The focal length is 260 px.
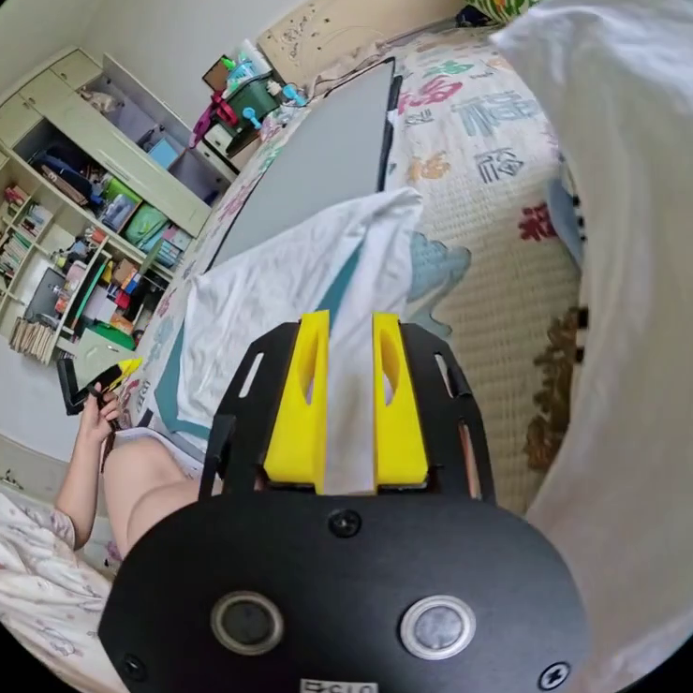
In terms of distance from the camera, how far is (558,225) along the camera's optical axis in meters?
0.16

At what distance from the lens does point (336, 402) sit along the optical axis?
228mm

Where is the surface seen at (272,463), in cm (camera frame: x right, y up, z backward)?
(-1.9, -3.0, -6.4)

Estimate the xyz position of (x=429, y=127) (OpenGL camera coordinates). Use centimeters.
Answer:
(13.7, 35.1, -32.4)

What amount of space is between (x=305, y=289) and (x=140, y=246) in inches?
97.38

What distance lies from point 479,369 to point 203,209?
287.4 centimetres

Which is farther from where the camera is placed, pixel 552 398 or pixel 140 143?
pixel 140 143

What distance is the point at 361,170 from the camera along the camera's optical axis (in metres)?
0.35

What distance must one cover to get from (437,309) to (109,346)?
2513mm

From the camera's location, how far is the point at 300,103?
3.633 ft

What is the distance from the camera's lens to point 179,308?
613 millimetres

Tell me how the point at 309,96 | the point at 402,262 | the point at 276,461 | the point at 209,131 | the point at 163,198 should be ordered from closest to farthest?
the point at 276,461, the point at 402,262, the point at 309,96, the point at 209,131, the point at 163,198

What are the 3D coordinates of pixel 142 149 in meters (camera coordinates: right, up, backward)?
(-2.052, 1.890, -1.670)

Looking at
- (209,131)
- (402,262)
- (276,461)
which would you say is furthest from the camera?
(209,131)

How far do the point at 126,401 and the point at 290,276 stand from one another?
64.3 centimetres

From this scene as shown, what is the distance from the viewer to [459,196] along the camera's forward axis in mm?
243

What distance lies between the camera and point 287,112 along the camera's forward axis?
42.98 inches

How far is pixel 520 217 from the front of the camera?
0.19m

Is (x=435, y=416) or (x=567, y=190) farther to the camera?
(x=567, y=190)

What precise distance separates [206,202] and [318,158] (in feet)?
8.69

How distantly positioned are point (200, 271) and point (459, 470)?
72.7 centimetres

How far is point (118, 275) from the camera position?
5.617 feet
